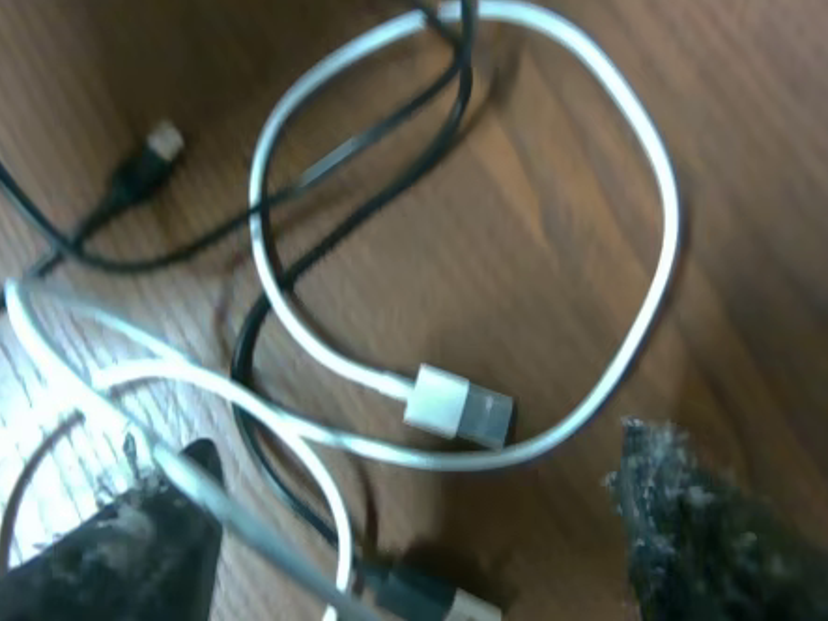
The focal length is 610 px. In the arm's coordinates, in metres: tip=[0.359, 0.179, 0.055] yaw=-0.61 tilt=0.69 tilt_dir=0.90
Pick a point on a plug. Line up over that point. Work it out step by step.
Plug: at (455, 408)
Going straight down, the gripper lands at: (392, 480)
Gap right in the picture ≈ 0.015 m
Gap up in the picture ≈ 0.018 m
Picture right, in the arm's axes = (cos(yaw), sin(yaw)) = (cos(-0.61), sin(-0.61)) = (0.820, -0.573)
Picture up, in the arm's axes = (-sin(yaw), cos(yaw)) = (0.573, 0.820)
Move = gap right * picture right + gap up * picture up = 0.015 * (0.820, -0.573) + 0.018 * (0.573, 0.820) = (0.023, 0.006) m
Goal = tip + move = (0.359, 0.179) + (0.023, 0.006) = (0.382, 0.185) m
Distance to move = sqrt(0.023^2 + 0.006^2) = 0.024 m
Lined up before moving (within 0.02 m)? 0.024 >= 0.02, so no
